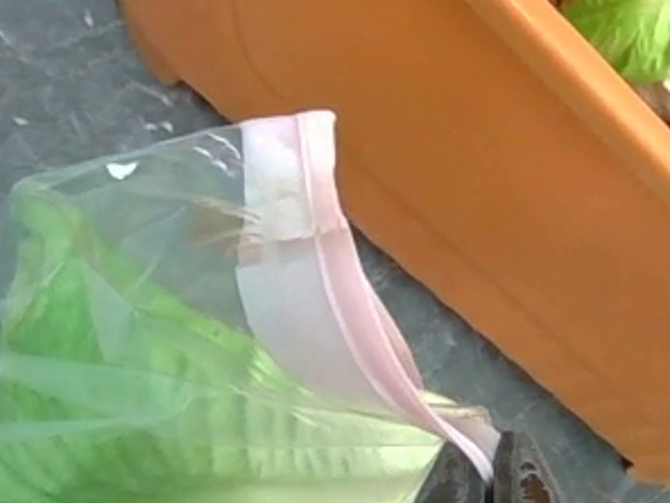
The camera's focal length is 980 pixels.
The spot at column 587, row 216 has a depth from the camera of 26 cm.
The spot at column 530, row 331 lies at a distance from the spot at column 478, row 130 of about 10 cm.
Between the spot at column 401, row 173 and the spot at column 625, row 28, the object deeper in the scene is the spot at column 625, row 28.
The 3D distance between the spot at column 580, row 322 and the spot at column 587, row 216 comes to 6 cm.
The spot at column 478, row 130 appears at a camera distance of 26 cm.
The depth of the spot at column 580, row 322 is 31 cm.
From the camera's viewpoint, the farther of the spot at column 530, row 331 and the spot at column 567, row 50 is the spot at column 530, row 331.
